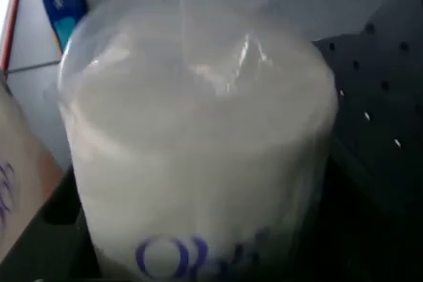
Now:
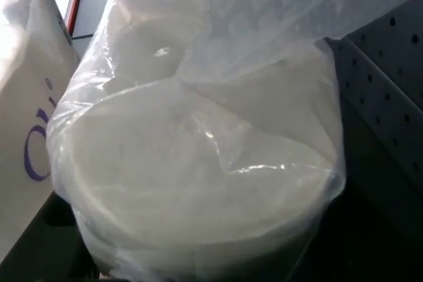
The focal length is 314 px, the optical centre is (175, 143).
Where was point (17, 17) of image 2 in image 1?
out of view
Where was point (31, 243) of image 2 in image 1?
on the gripper
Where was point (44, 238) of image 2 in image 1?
on the gripper
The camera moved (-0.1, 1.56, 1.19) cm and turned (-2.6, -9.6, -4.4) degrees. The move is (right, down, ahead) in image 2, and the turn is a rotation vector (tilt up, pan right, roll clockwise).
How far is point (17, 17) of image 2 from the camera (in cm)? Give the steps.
In image 1: out of view, so can't triangulate
Estimated depth ≈ 12.9 cm
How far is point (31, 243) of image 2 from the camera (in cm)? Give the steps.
In image 1: it moves with the camera, so can't triangulate
Estimated depth ≈ 7.8 cm
